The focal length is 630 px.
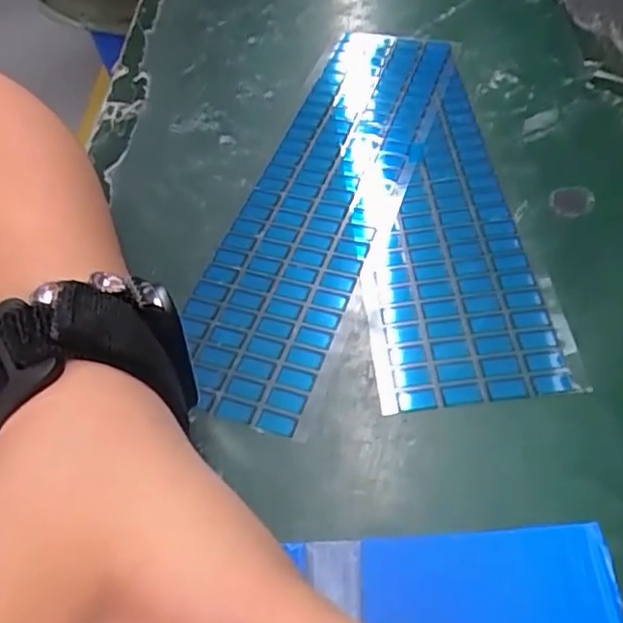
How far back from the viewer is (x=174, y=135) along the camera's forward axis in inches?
12.93

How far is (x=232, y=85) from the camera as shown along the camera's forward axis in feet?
1.147

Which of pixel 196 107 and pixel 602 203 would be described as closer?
pixel 602 203

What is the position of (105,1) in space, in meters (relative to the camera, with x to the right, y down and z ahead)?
(-0.375, -0.564, 1.140)

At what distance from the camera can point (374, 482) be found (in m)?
0.207

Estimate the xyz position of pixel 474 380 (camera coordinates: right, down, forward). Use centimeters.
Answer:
(5.9, 2.5, 22.6)

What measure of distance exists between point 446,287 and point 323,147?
10.4cm

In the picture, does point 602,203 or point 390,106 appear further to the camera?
point 390,106

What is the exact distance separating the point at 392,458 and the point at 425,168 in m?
0.145

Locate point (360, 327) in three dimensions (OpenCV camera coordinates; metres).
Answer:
(0.019, 0.006, 0.244)

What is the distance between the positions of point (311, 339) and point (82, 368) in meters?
0.109

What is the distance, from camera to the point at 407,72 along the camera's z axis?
34.0 centimetres

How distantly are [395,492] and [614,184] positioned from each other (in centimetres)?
17.5

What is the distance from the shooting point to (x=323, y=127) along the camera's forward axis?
0.320 metres

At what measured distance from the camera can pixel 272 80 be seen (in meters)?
0.350

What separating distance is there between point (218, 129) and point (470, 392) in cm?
19.3

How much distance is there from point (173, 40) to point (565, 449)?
0.328m

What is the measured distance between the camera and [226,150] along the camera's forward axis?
31.6 centimetres

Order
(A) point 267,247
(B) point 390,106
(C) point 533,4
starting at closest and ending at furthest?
1. (A) point 267,247
2. (B) point 390,106
3. (C) point 533,4

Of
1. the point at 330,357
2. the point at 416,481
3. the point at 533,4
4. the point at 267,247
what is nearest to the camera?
the point at 416,481

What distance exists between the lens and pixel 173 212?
0.294m

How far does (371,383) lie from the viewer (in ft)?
0.750

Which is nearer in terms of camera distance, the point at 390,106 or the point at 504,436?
the point at 504,436
